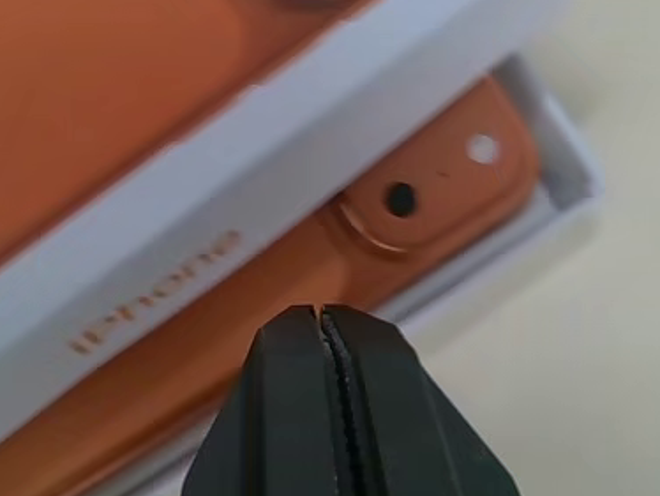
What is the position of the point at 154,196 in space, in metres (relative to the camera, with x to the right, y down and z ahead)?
(-0.022, -0.006, 0.087)

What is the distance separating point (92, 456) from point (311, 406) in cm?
6.2

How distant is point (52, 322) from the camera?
8.6 cm

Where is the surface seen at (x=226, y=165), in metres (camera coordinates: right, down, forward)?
(-0.013, -0.010, 0.088)

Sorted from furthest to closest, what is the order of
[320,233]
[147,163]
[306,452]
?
1. [320,233]
2. [147,163]
3. [306,452]

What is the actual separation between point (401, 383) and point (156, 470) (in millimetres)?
62

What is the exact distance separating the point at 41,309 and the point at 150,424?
0.117 ft

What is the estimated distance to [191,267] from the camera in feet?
0.330

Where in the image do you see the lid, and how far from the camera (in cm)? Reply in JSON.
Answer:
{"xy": [39, 195], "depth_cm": 8.8}

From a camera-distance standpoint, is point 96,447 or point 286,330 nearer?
point 286,330

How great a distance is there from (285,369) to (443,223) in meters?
0.063

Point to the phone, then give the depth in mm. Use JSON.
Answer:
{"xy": [424, 203], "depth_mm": 126}

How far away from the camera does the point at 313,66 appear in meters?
0.090

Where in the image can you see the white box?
(547,203)

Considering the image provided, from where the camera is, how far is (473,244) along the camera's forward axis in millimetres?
138

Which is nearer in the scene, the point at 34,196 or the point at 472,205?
the point at 34,196

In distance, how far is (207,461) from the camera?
0.065 metres

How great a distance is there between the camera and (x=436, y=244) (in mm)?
128

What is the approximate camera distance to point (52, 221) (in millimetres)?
89

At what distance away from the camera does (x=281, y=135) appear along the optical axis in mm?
89
